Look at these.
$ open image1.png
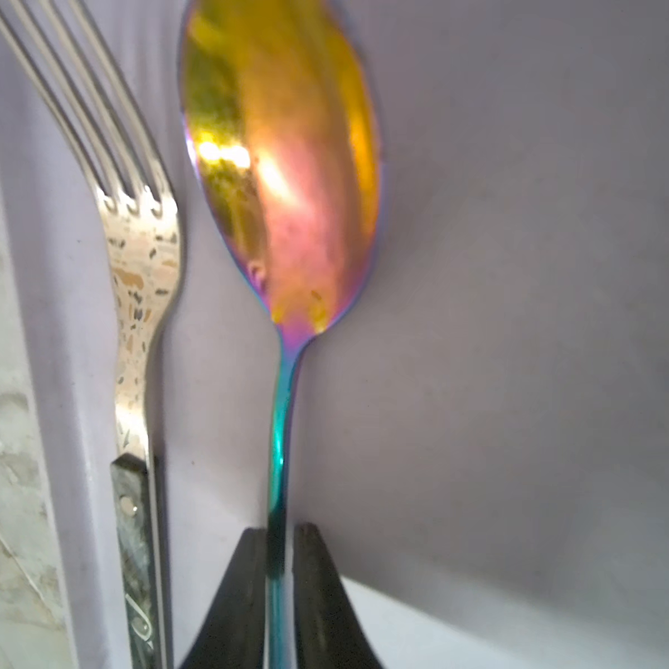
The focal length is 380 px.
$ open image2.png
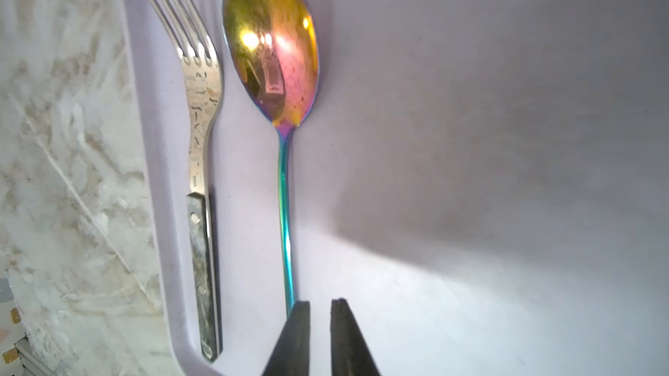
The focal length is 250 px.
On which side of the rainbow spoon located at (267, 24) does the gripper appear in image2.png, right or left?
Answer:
right
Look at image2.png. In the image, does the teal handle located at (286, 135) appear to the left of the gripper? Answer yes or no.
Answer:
Yes
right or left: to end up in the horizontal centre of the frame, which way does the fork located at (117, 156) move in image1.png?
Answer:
right
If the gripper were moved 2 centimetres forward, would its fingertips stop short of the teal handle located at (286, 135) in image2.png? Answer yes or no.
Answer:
Yes
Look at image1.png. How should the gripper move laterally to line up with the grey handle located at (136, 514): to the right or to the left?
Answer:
left
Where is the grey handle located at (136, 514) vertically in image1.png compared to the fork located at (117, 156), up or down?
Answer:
down
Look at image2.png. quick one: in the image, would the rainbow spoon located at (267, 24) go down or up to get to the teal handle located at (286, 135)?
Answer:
down
